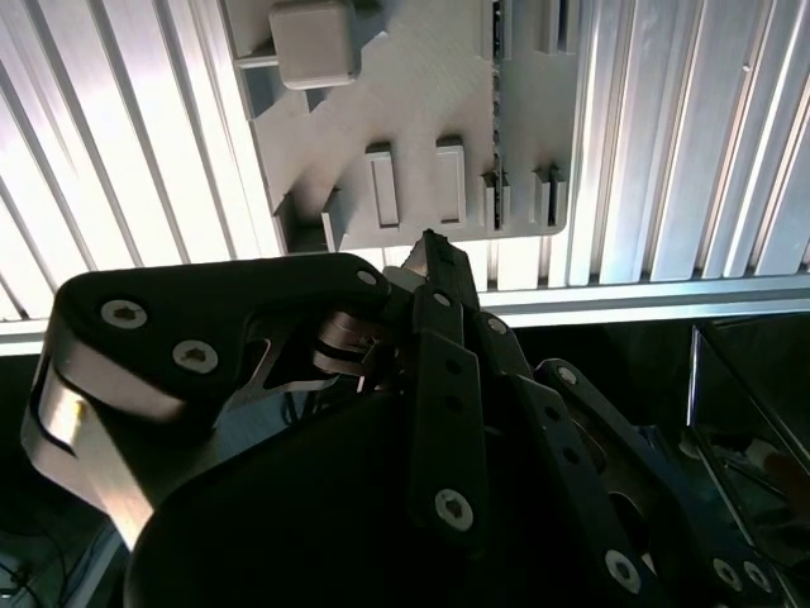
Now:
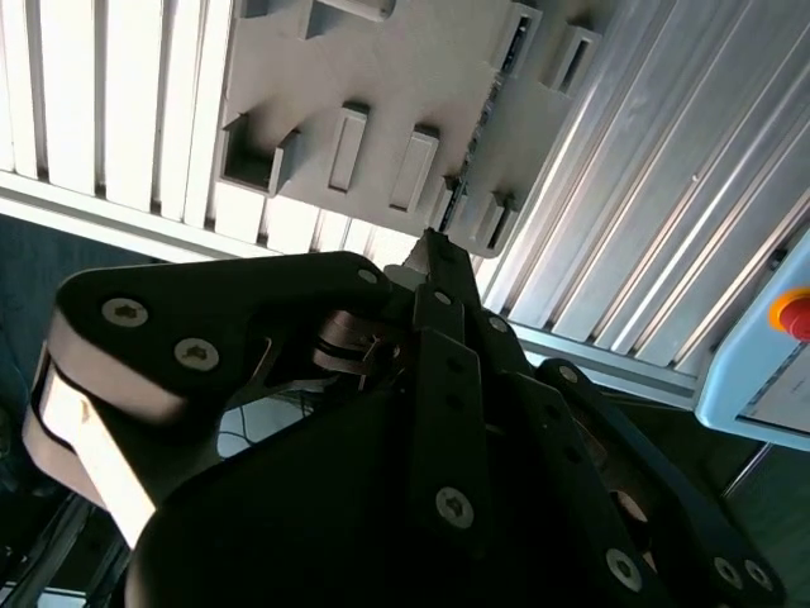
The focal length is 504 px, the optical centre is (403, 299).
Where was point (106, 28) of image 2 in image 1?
[159, 172]
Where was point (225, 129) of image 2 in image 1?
[276, 214]
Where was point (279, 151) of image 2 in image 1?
[324, 215]
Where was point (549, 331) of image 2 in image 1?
[647, 280]
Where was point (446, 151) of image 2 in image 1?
[473, 152]
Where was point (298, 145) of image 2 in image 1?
[341, 201]
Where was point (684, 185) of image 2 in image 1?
[736, 80]
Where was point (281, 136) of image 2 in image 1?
[324, 199]
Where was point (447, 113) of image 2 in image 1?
[460, 118]
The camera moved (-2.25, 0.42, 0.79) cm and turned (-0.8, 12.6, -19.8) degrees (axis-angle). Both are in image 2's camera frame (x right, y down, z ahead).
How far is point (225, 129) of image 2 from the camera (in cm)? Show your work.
Same point in image 1: (276, 214)
Lens distortion: small
With the camera's turn undone = (276, 214) rotated by (0.8, -12.6, 19.8) degrees = (193, 139)
Shift in x = 193 - 225 = -32 px
Pixels from centre = 193 - 403 = -210 px
Depth = (focal length * move right - pixels from centre * move ahead) / shift = (504 * (-2.25) - (-210) * 0.79) / (-32) = (-1134 - (-165.9)) / (-32) = -968.1 / (-32) = 30.3 cm
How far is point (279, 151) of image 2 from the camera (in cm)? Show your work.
Same point in image 1: (324, 215)
Lens distortion: small
With the camera's turn undone = (324, 215) rotated by (0.8, -12.6, 19.8) degrees = (244, 160)
Shift in x = 244 - 279 = -35 px
Pixels from centre = 244 - 403 = -159 px
Depth = (focal length * move right - pixels from centre * move ahead) / shift = (504 * (-2.25) - (-159) * 0.79) / (-35) = (-1134 - (-125.61)) / (-35) = -1008.39 / (-35) = 28.8 cm
